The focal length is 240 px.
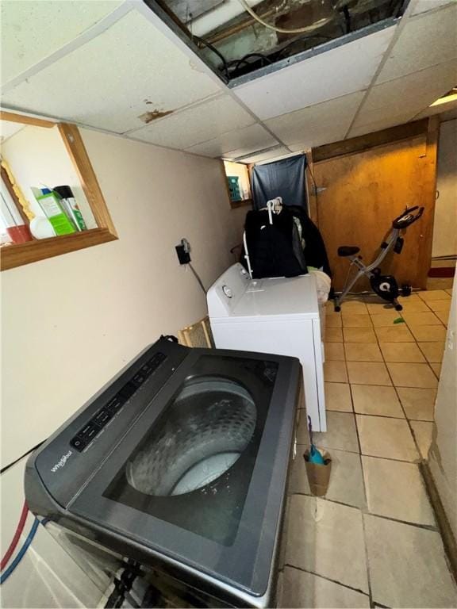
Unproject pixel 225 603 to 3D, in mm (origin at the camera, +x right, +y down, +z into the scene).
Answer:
(-5, 577, 463)

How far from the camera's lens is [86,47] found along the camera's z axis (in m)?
0.64

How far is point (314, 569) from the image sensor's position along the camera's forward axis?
3.51 feet

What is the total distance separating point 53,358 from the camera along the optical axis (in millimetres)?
883

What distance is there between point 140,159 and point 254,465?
1.61 m

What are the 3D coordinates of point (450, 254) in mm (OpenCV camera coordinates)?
(3201, -716, 3457)

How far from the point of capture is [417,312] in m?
2.80

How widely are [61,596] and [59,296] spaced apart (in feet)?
3.39

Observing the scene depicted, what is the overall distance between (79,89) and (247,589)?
56.6 inches

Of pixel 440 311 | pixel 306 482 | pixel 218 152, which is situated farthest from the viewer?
pixel 440 311

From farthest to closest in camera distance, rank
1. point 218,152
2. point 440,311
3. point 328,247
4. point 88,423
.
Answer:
point 328,247
point 440,311
point 218,152
point 88,423

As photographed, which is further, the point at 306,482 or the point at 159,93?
the point at 306,482

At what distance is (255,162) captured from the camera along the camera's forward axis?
3205 mm

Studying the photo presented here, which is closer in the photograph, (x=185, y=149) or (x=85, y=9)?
(x=85, y=9)

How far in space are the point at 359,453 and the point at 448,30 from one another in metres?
2.04

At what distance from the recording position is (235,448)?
1.03 metres

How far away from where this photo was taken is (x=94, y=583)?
840 millimetres

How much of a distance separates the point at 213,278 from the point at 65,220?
1258mm

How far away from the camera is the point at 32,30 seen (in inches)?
22.3

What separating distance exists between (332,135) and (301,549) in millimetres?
3240

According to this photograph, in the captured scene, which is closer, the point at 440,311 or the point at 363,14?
the point at 363,14

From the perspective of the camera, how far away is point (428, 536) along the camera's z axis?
1.09 metres

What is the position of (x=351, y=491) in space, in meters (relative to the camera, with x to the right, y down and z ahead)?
(0.67, 1.02, 1.31)
